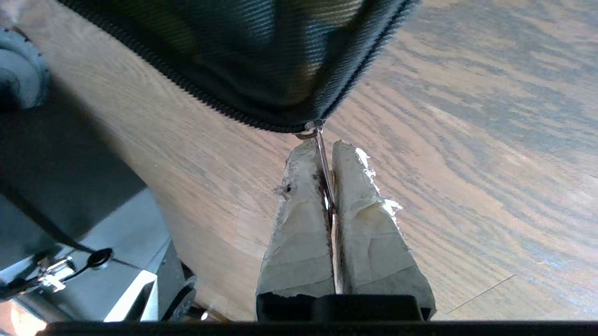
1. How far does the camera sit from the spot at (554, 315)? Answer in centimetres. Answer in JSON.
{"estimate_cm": 34.7}
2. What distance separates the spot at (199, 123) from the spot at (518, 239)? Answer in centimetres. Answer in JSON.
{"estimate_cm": 36.9}
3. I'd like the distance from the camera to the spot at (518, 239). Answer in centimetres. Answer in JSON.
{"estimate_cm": 29.3}
